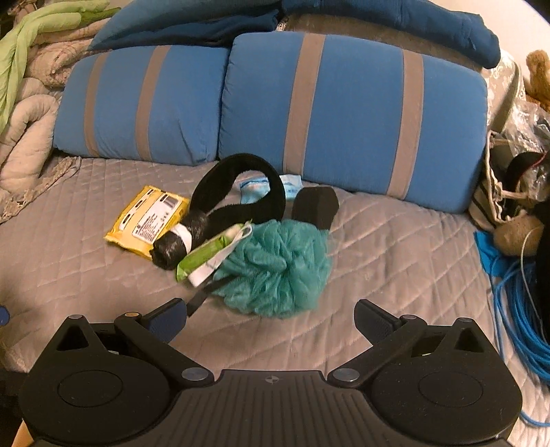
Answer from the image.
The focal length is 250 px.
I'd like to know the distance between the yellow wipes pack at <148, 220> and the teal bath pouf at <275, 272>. Roughly 230mm.
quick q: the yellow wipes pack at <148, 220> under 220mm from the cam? Nope.
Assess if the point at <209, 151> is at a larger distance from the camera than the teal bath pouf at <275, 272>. Yep.
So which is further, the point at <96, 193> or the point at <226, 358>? The point at <96, 193>.
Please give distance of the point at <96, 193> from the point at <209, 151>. Roughly 291mm.
